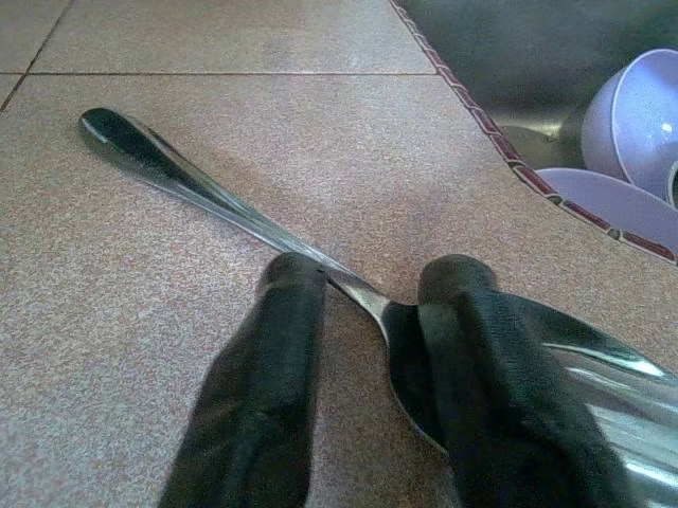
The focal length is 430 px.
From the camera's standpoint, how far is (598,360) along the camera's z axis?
107 mm

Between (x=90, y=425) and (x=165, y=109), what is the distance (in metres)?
0.124

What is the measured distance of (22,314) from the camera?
4.21 inches

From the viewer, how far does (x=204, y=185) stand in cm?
13.7

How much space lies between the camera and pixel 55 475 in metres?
0.085

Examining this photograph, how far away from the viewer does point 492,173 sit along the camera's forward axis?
0.160 meters

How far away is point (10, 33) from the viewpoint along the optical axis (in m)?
0.196

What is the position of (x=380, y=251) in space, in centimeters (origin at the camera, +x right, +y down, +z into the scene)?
(1.2, -0.1, 13.1)

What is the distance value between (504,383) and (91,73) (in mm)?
204

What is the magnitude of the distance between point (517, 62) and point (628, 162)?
135 mm

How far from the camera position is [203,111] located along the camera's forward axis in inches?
6.74

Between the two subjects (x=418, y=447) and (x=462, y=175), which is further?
(x=462, y=175)

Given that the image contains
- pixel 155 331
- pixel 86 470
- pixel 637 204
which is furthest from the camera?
pixel 637 204

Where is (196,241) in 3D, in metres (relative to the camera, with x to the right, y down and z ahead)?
(-0.043, -0.004, 0.127)

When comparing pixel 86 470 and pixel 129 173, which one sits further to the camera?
pixel 129 173

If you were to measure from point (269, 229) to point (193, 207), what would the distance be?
1.06 inches

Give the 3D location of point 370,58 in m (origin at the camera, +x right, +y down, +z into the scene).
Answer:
(0.014, -0.099, 0.214)

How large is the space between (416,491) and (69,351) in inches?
3.38

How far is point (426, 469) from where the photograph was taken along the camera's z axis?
0.090 meters

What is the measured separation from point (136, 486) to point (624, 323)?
0.428 ft

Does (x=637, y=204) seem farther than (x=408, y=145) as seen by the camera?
Yes

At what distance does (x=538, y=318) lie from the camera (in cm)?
11.1

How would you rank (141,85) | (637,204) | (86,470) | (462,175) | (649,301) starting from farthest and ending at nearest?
(637,204), (141,85), (462,175), (649,301), (86,470)
